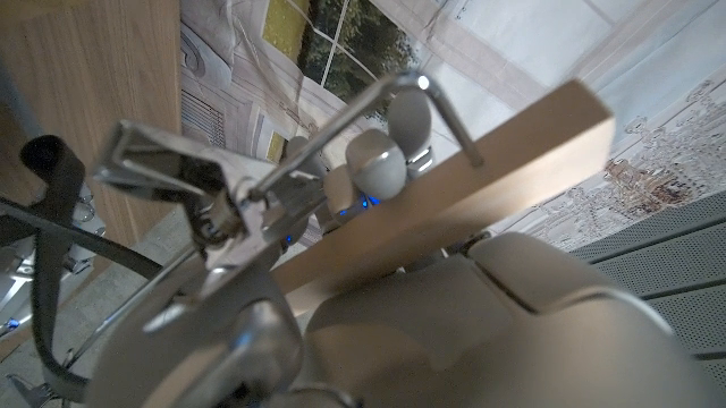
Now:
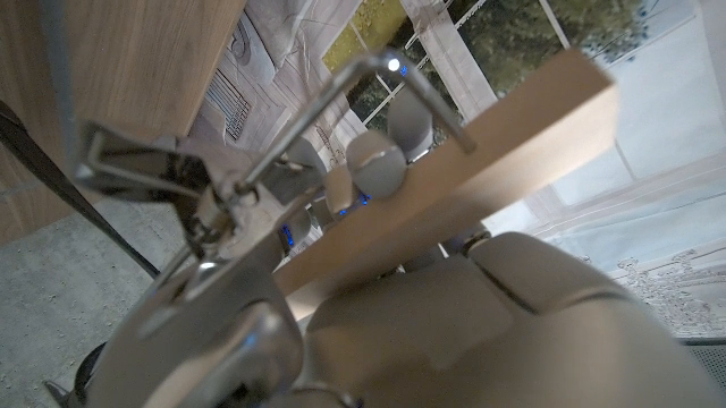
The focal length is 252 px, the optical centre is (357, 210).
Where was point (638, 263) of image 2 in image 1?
[648, 120]
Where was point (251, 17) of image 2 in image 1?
[189, 25]
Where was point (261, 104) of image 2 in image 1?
[230, 108]
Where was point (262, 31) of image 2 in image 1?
[204, 34]
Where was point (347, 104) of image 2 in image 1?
[300, 71]
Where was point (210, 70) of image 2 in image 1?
[175, 93]
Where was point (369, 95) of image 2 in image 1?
[315, 54]
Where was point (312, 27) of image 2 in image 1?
[243, 9]
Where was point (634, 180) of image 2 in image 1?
[613, 25]
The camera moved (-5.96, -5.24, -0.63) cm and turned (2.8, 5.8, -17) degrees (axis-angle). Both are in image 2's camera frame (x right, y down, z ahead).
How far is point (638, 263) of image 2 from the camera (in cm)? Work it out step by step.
Match in image 1: (648, 120)
Lens distortion: small, but non-square pixels can throw off triangulation
Estimated depth ≈ 37.4 cm
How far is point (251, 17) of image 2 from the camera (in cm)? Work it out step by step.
Match in image 1: (189, 25)
Lens distortion: small, but non-square pixels can throw off triangulation
Estimated depth ≈ 46.9 cm
